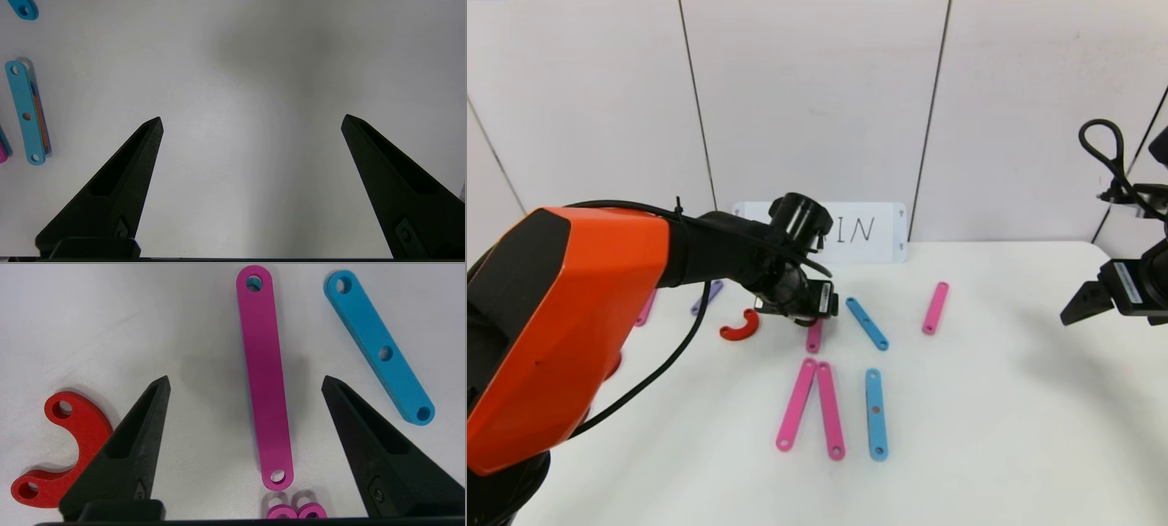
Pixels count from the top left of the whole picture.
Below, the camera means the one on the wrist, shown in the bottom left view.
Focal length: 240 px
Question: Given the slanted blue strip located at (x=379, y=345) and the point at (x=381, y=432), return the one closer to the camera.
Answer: The point at (x=381, y=432)

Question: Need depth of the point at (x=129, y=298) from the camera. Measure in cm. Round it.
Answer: 13 centimetres

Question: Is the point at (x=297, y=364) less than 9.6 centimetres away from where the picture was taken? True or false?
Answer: False

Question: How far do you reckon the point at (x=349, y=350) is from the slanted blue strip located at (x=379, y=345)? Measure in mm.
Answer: 18 millimetres

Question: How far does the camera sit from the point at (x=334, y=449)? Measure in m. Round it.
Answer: 0.16 metres

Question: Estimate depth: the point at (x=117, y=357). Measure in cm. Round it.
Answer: 14 centimetres

